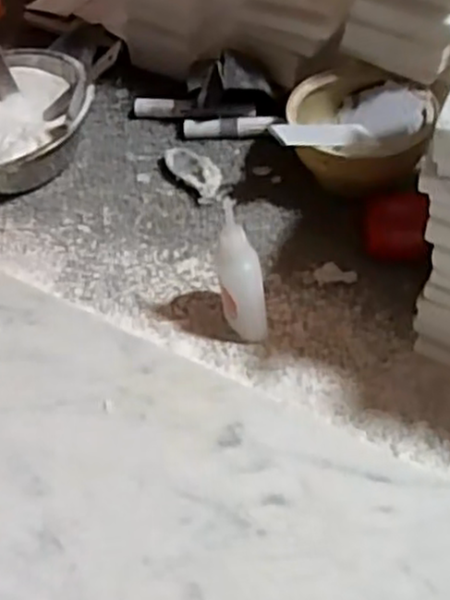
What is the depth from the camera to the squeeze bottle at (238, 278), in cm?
41.7
